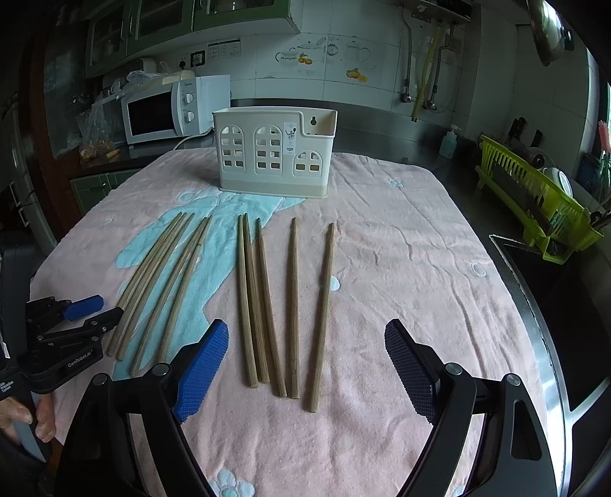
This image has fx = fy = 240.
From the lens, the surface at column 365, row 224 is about 33.0 cm away.
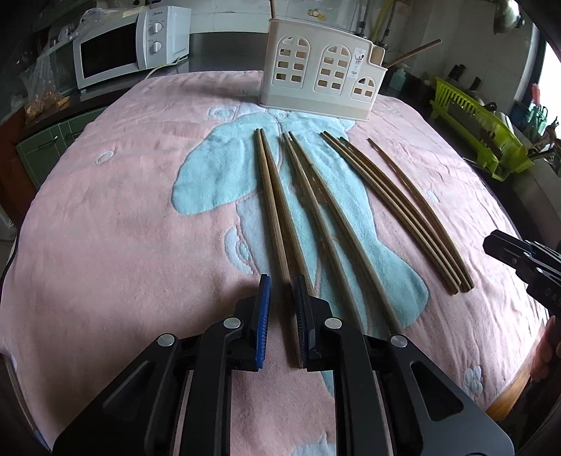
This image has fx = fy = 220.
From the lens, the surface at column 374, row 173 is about 22.4 cm away.
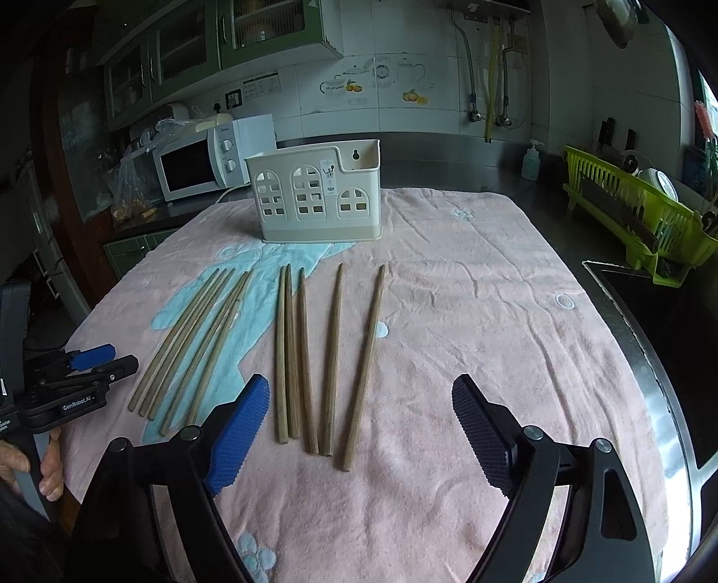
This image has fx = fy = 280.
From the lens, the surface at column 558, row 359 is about 20.6 cm away.
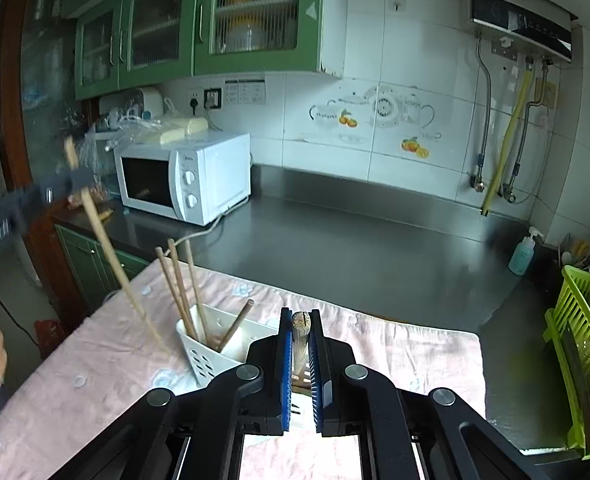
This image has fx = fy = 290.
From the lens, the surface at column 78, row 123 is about 103.6 cm away.
